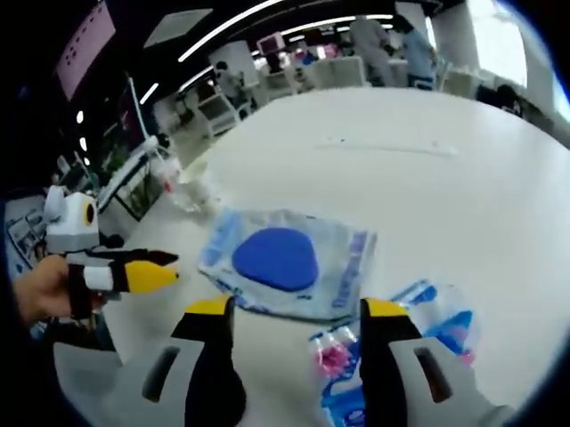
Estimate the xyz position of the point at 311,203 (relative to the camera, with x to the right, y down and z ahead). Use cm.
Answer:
(2.5, -2.0, 26.8)

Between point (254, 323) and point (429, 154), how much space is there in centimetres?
37.9

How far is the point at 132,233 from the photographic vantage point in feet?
1.341

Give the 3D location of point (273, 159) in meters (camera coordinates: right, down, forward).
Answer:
(-0.042, -0.124, 0.392)

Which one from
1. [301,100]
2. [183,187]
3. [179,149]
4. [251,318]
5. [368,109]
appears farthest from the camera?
[179,149]

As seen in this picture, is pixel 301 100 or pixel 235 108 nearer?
pixel 301 100

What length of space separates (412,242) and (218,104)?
2.357 metres

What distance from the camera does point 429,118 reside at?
0.355 m

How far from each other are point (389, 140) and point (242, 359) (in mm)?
430

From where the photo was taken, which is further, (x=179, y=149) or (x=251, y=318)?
(x=179, y=149)

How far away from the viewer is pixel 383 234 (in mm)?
200

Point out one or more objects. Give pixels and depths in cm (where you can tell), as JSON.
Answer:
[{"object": "tissue pack", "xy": [455, 326]}, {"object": "wipes pack", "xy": [285, 262], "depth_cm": 20.2}]

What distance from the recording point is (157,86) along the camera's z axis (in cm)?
334.2

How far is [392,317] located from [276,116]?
0.706m

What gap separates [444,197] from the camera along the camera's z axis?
200 mm

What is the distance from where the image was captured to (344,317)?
0.137m

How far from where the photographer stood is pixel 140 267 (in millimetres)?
124

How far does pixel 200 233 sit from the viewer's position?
0.299 meters
